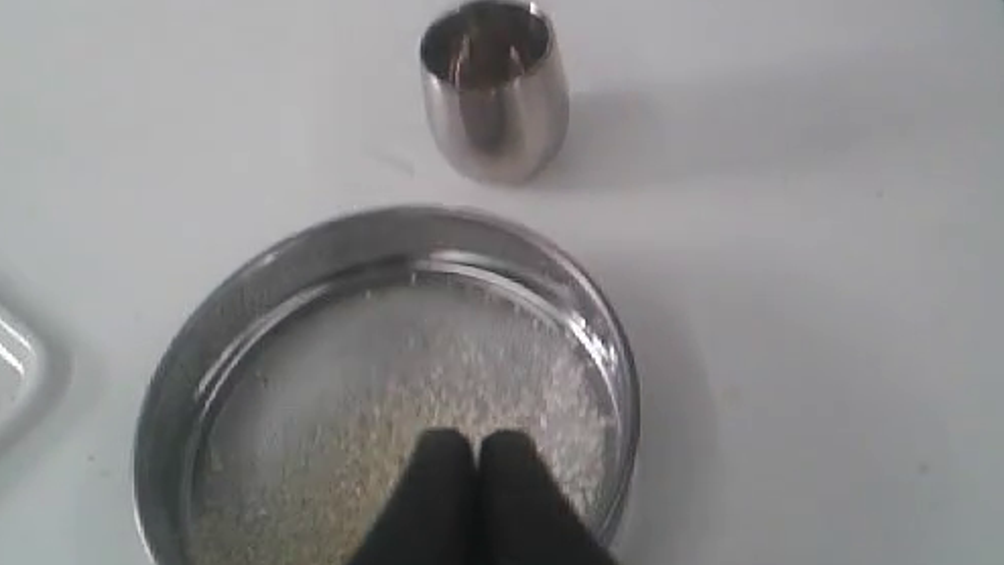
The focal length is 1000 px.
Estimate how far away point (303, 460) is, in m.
0.45
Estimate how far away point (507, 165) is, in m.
0.51
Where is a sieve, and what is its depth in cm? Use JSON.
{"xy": [389, 407], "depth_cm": 46.0}
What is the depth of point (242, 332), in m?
0.47
